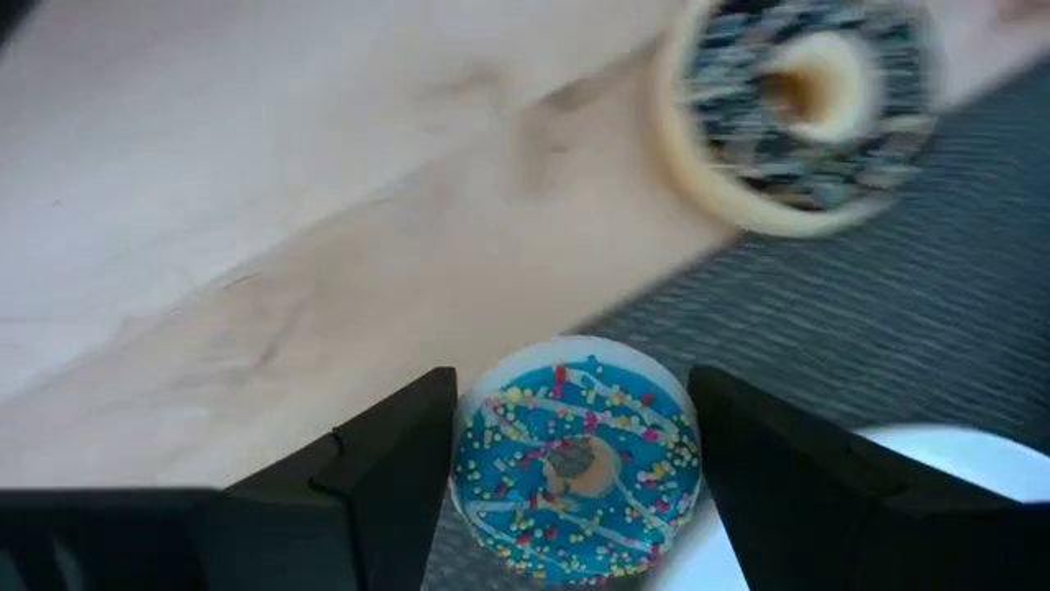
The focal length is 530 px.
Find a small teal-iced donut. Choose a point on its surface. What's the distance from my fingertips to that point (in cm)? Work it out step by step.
Where the fingertips would meet: at (578, 394), depth ~ 11.0 cm
Small teal-iced donut: at (578, 440), depth ~ 9.0 cm
Forward = object depth - fingertip depth = 9.0 - 11.0 = -2.0 cm
Right of the fingertips ~ -0.2 cm
Down from the fingertips ~ 0.5 cm
Distance = sqrt(forward**2 + right**2 + down**2) = sqrt((-2.0)**2 + (-0.2)**2 + 0.5**2) = 2.1 cm
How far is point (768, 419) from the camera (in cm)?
7.8
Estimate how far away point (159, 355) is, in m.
0.164
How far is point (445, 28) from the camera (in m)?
0.164
